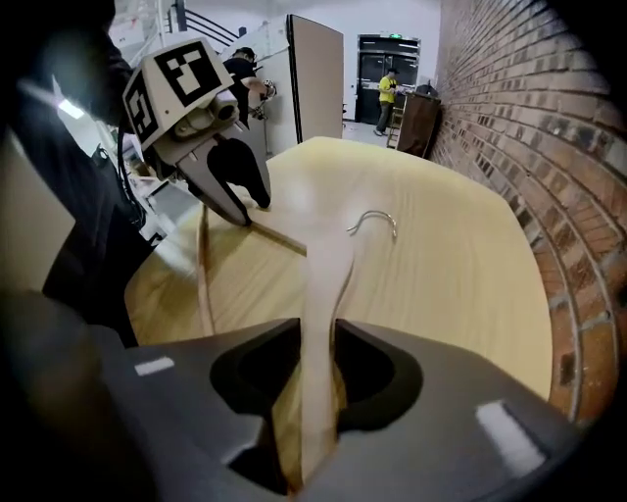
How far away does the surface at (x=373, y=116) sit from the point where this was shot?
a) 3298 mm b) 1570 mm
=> a) 3298 mm
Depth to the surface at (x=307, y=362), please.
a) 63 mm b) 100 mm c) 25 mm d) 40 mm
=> b) 100 mm
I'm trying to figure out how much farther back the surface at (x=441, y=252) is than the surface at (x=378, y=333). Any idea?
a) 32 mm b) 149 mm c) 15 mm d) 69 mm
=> d) 69 mm
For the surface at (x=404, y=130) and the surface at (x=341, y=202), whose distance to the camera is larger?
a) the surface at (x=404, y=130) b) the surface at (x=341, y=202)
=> a) the surface at (x=404, y=130)
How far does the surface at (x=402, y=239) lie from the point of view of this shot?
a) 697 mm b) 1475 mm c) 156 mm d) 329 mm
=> c) 156 mm
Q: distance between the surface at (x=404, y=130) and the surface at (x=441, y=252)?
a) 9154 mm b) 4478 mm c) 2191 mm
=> c) 2191 mm
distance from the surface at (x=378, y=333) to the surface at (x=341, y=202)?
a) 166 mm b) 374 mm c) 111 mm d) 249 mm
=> a) 166 mm
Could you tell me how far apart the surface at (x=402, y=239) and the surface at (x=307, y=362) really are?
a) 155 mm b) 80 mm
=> a) 155 mm
